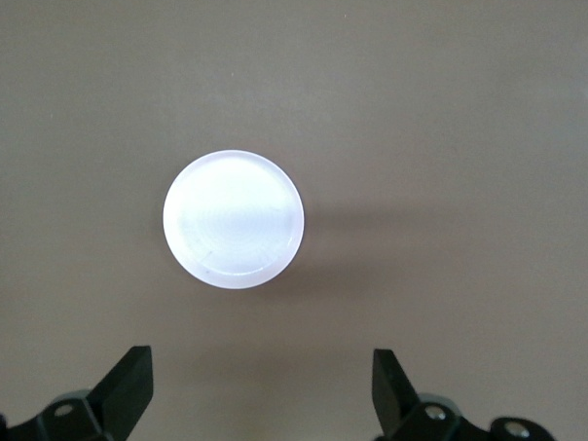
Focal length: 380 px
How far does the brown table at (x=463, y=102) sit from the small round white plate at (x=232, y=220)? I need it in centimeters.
34.7 centimeters
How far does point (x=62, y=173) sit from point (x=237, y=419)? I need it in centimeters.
42.9 centimeters
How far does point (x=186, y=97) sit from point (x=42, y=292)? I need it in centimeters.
33.9 centimeters
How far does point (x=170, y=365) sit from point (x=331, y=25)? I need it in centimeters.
51.7 centimeters
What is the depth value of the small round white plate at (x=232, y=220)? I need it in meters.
0.514 meters
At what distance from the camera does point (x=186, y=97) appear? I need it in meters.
0.486 meters
